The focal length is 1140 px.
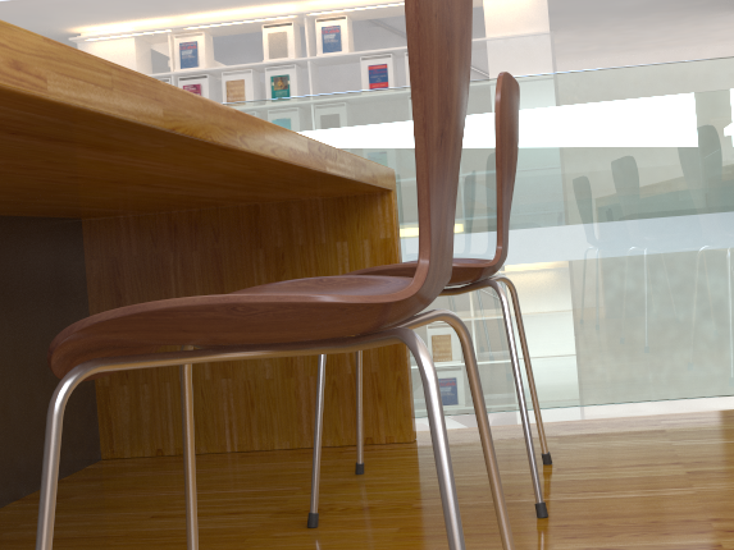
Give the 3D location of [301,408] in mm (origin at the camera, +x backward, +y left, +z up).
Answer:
(-2540, 145, -298)

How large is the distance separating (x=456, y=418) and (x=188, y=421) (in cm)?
869

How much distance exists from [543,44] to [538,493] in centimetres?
697

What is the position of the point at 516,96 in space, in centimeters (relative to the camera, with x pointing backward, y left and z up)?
(-187, -25, 30)

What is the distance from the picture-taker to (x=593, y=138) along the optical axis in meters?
2.57

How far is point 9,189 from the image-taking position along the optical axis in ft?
5.39

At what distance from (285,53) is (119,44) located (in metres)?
1.33

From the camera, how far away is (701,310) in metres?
2.56

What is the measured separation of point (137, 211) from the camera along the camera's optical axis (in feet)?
8.27

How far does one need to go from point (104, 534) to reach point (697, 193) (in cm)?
149

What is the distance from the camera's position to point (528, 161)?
2588mm

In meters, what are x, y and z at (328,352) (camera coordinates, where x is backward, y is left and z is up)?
(-0.98, 0.03, -0.07)

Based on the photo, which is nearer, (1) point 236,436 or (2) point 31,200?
(2) point 31,200

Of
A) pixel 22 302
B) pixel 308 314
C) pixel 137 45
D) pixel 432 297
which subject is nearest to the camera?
pixel 308 314

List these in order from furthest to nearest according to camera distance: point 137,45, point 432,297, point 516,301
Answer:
point 137,45 > point 516,301 > point 432,297

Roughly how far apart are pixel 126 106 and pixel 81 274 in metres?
1.66

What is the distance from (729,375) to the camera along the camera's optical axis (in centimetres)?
256

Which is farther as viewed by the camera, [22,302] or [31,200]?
[22,302]

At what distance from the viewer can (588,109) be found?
2572mm

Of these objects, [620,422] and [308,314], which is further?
[620,422]

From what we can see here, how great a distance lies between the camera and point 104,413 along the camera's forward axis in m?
2.62

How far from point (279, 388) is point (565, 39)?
9.00 m

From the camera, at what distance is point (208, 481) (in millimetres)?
2256
